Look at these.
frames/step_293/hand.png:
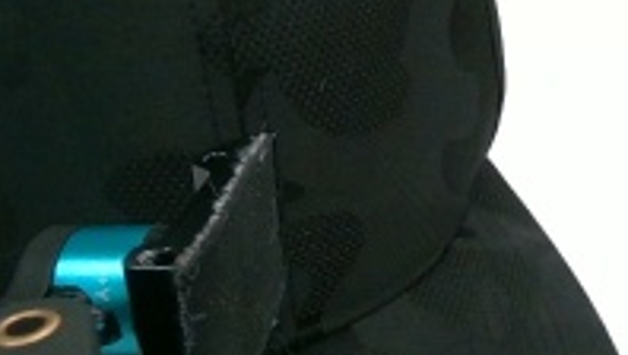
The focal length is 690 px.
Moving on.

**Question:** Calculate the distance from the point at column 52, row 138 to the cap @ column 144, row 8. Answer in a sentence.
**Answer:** The direct distance between the point at column 52, row 138 and the cap @ column 144, row 8 works out to 34 mm.

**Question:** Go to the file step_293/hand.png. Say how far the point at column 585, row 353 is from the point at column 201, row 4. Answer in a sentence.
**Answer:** The actual distance between the point at column 585, row 353 and the point at column 201, row 4 is close to 127 mm.

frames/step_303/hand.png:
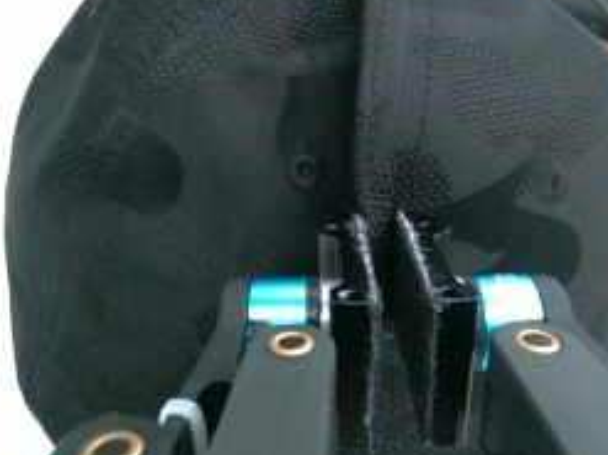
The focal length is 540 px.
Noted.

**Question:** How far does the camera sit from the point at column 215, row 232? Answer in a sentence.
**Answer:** The point at column 215, row 232 has a depth from the camera of 103 mm.

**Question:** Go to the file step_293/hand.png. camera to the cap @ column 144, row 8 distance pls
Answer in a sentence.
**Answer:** The cap @ column 144, row 8 is at a depth of 150 mm.

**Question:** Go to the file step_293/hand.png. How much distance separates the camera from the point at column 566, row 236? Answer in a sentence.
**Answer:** The point at column 566, row 236 is at a depth of 216 mm.

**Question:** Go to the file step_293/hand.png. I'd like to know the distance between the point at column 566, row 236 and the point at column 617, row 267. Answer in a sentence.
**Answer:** From the point at column 566, row 236 to the point at column 617, row 267 it is 19 mm.

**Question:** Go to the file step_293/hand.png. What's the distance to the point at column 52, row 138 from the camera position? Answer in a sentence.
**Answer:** The camera sees the point at column 52, row 138 at a depth of 157 mm.

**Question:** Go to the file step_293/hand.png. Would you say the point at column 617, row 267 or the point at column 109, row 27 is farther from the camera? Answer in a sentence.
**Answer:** From the camera's viewpoint, the farther of the point at column 617, row 267 and the point at column 109, row 27 is the point at column 617, row 267.

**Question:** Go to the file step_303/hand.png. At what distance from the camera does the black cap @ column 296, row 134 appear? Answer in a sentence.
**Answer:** From where the picture was taken, the black cap @ column 296, row 134 is about 97 mm away.

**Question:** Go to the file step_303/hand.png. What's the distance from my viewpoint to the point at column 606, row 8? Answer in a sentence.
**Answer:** The range from the camera to the point at column 606, row 8 is 2226 mm.

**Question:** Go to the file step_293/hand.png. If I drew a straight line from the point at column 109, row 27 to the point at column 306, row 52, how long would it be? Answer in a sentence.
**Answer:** Between the point at column 109, row 27 and the point at column 306, row 52, the distance is 42 mm.

